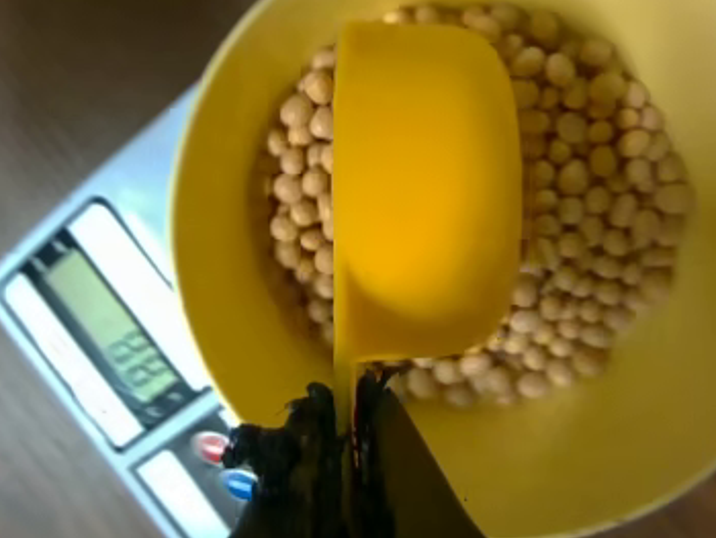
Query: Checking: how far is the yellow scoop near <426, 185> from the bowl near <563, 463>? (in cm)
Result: Just about 8.2 centimeters.
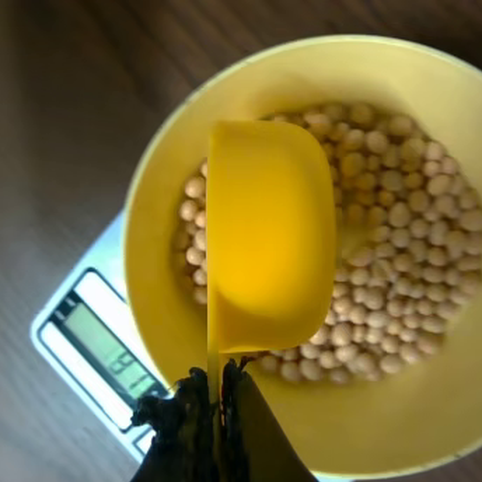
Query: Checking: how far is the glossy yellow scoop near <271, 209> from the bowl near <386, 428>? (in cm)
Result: Just about 8.2 centimeters.
